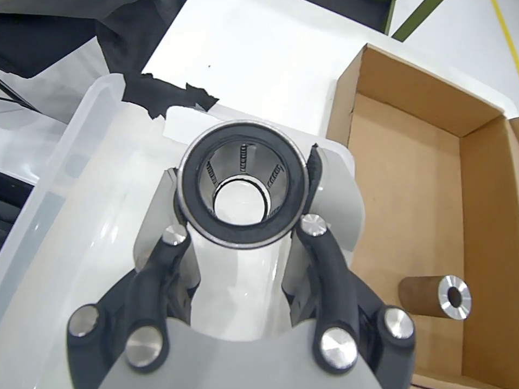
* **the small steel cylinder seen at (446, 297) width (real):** 3.6 cm
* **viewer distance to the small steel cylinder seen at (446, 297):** 22.4 cm
